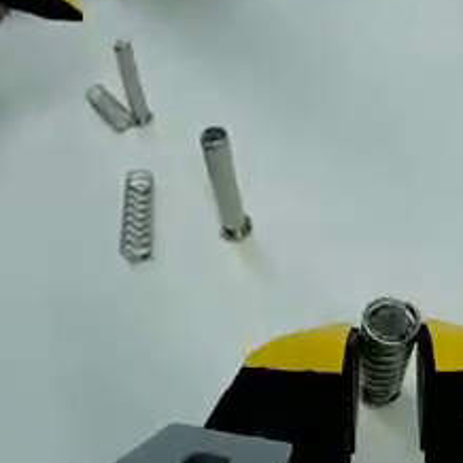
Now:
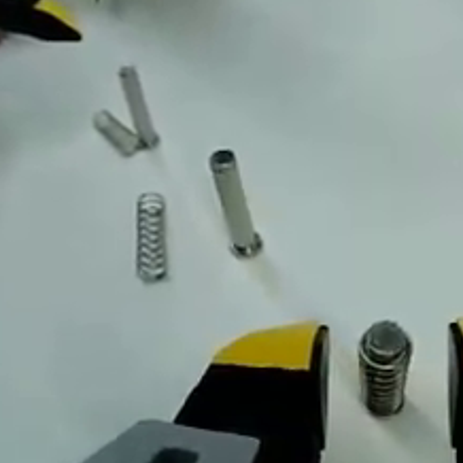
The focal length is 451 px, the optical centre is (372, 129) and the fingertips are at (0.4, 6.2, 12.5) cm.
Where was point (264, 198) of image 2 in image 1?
[256, 179]
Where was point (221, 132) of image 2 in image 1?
[216, 111]
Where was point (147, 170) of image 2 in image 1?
[138, 147]
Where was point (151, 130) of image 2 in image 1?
[144, 106]
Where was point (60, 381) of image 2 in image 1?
[40, 360]
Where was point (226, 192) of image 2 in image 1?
[216, 171]
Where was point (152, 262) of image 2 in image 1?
[137, 242]
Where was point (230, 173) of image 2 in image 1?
[221, 151]
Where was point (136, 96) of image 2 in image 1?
[131, 71]
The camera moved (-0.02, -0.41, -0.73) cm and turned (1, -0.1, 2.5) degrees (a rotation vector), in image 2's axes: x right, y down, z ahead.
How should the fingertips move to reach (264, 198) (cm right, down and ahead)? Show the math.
Match in image 1: (256, 179)
Lens distortion: small
Corrected for the turn = (256, 179) rotated by (-1, 0.1, -2.5) degrees = (259, 192)
Parallax in y = 192 − 198 = -6 px, too small to triangulate
Depth ≈ 24.6 cm
Right of the camera ≈ -6.0 cm
Down from the camera ≈ 3.9 cm
From the fingertips = (right, down, depth) − fingertips = (-6.0, 3.9, 24.6) − (0.4, 6.2, 12.5) = (-6.4, -2.3, 12.1) cm
Is that point where the fingertips would close? no
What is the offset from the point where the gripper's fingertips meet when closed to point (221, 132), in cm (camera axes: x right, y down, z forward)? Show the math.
Match in image 1: (216, 111)
Lens distortion: small
Corrected for the turn = (216, 111) rotated by (-1, 0.1, -2.5) degrees = (216, 126)
Parallax in y = 126 − 132 = -6 px, too small to triangulate
Depth ≈ 29.7 cm
Right of the camera ≈ -10.3 cm
Down from the camera ≈ 0.2 cm
From the fingertips = (right, down, depth) − fingertips = (-10.3, 0.2, 29.7) − (0.4, 6.2, 12.5) = (-10.7, -6.0, 17.2) cm
Is that point where the fingertips would close? no
